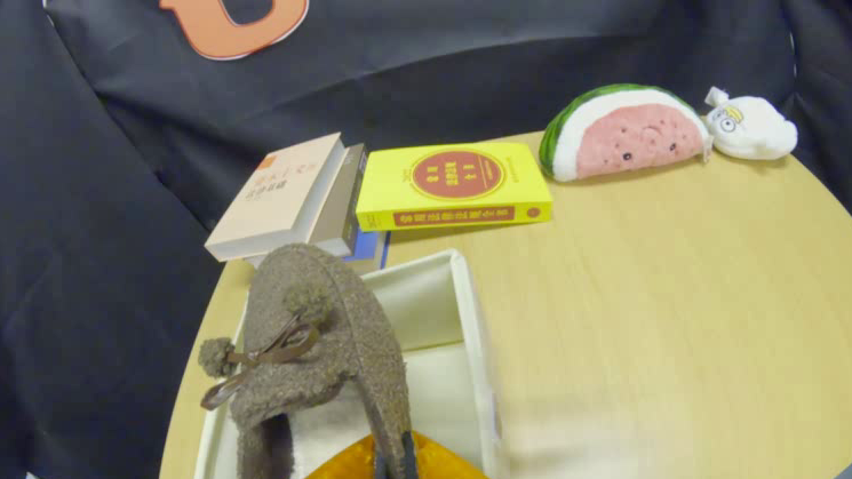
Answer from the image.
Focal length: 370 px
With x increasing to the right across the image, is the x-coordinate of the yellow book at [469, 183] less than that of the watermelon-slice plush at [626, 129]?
yes
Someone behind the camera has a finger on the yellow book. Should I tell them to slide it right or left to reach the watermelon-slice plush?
right
